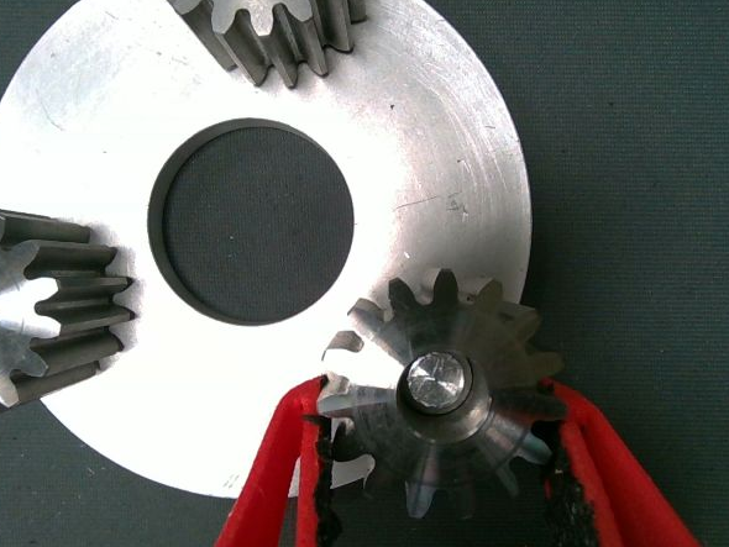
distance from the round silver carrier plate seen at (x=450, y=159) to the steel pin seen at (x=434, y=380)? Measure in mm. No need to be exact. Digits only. 58
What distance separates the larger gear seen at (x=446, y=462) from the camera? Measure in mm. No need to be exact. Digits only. 76
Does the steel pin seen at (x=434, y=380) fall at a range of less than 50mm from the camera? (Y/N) N
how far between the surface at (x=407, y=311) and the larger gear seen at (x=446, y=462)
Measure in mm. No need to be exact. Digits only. 25
